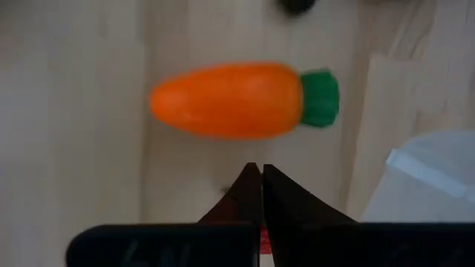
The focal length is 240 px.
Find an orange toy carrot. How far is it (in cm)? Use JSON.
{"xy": [231, 100], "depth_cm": 10.3}
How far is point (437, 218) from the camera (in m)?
0.190
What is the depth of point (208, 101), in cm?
10.4
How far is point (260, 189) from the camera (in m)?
0.080
